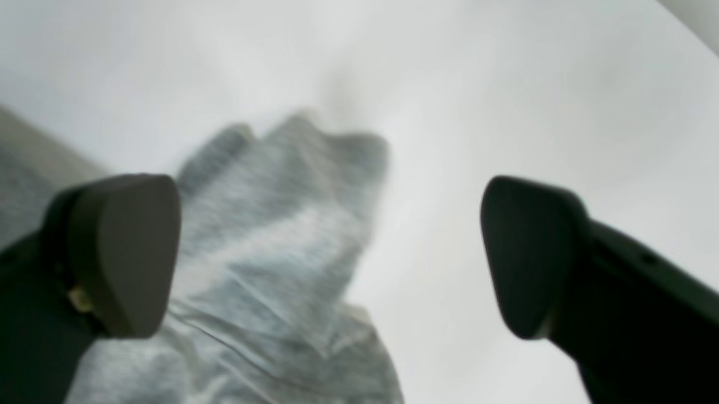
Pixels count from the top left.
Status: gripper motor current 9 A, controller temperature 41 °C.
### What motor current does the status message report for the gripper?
9 A

### What distance separates the spot at (x=270, y=278) from the camera (millimetres)? Format: JSON
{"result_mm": 235}

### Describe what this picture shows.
A blurry view between two dark gripper fingers shows a crumpled piece of grey cloth lying on a plain white surface.

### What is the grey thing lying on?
A white surface

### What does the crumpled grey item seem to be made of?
Soft fabric

